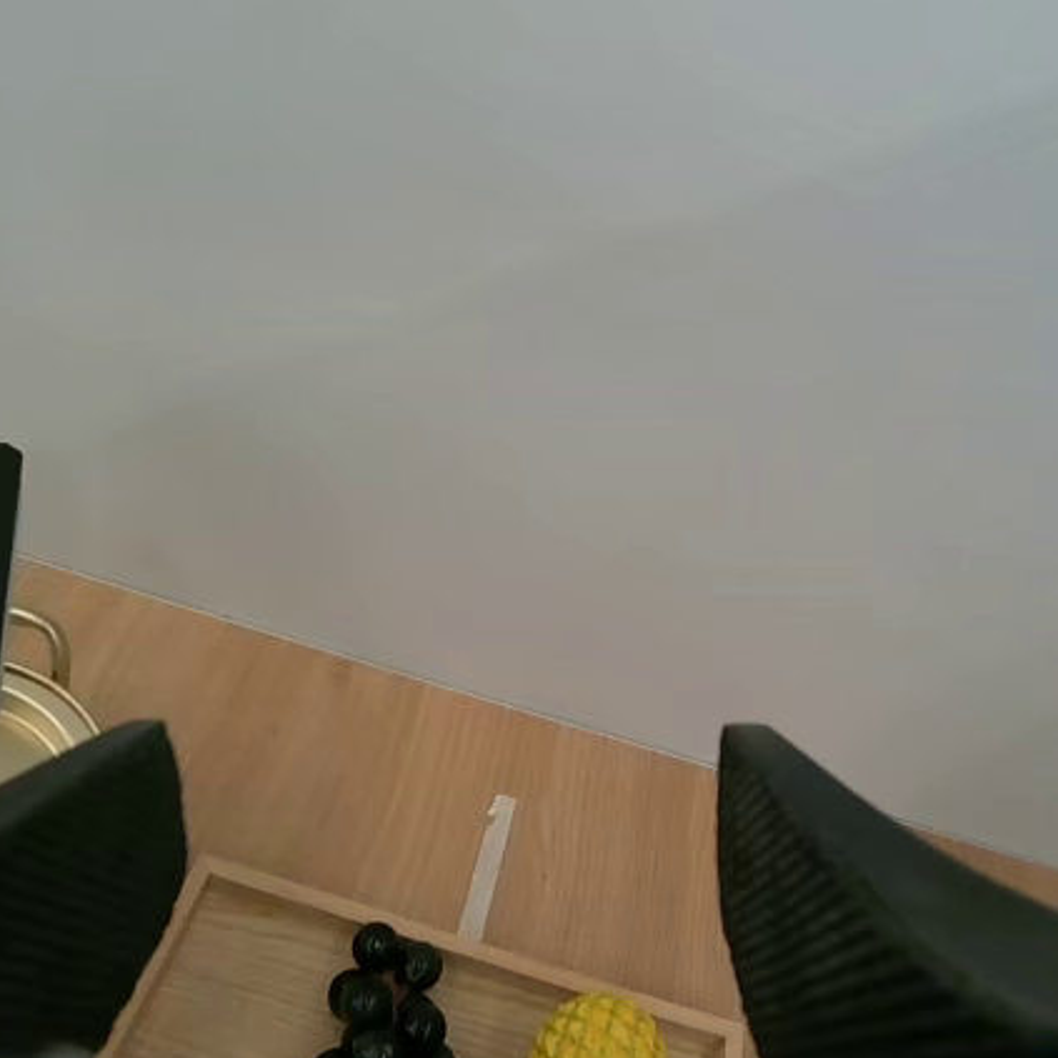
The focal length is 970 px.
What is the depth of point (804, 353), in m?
0.388
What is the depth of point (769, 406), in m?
0.407
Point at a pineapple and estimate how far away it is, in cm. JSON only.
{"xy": [599, 1041], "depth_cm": 37.7}
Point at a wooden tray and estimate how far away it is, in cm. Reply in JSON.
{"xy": [228, 1014], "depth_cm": 40.6}
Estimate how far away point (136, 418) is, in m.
0.481
